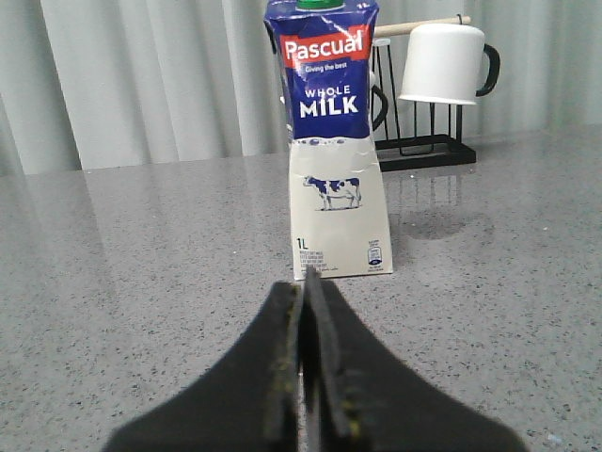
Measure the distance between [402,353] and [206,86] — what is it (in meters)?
0.614

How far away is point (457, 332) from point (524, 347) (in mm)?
35

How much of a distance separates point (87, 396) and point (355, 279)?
0.187 metres

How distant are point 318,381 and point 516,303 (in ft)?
0.829

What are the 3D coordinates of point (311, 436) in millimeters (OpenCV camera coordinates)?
(2, 45, 90)

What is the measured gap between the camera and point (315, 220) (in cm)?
32.5

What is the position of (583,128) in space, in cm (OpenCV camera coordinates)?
(44.6, -12.1, 73.5)

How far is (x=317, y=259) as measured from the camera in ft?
1.109

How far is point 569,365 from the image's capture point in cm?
23.7

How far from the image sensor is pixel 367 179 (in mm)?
312

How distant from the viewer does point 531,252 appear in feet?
1.166

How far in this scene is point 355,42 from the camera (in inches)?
11.15

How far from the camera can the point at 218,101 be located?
78.0cm

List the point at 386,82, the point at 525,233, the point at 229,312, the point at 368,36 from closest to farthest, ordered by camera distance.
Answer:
the point at 368,36, the point at 229,312, the point at 525,233, the point at 386,82

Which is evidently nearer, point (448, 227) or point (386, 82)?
point (448, 227)

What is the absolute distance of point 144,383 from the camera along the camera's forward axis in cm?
25.8

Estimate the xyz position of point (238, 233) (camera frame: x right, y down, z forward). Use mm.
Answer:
(-63, 28, 457)

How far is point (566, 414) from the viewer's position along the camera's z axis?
0.681 feet

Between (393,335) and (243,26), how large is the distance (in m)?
0.591

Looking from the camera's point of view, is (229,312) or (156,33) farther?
(156,33)

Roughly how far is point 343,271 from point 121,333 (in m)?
0.159

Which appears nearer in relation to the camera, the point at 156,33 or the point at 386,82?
the point at 386,82

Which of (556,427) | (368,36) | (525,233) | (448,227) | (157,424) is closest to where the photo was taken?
(157,424)
